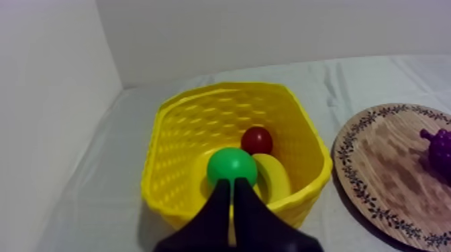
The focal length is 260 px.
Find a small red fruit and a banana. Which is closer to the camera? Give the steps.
Small red fruit: pixel (257, 140), depth ≈ 38.5 cm
Banana: pixel (272, 175), depth ≈ 32.7 cm
Compare the depths: 32.7 < 38.5
Answer: banana
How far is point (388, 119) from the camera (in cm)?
40.8
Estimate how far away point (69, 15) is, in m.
0.470
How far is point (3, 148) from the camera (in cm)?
28.9
